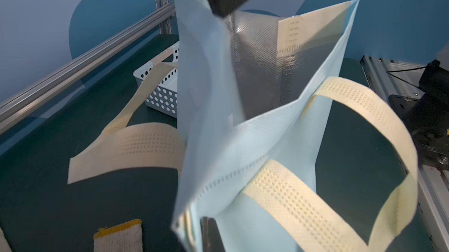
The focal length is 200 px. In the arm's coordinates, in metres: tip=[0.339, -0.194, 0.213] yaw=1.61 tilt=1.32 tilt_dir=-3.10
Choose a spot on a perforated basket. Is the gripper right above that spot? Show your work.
Perforated basket: at (161, 100)
Going straight down, the gripper lands: below the image
Gap right in the image ~ -0.096 m
Gap up in the image ~ 0.290 m
Image right, in the arm's axes = (cos(yaw), sin(yaw)) = (cos(1.61), sin(1.61)) = (-0.039, 0.999)
Image up, in the arm's axes = (-sin(yaw), cos(yaw)) = (-0.999, -0.039)
Move = gap right * image right + gap up * image up = -0.096 * (-0.039, 0.999) + 0.290 * (-0.999, -0.039) = (-0.286, -0.107) m
Goal = tip + move = (0.339, -0.194) + (-0.286, -0.107) = (0.053, -0.301) m
Length of the move = sqrt((-0.286)**2 + (-0.107)**2) = 0.305 m
Lined up (within 0.02 m)? 0.305 >= 0.02, so no
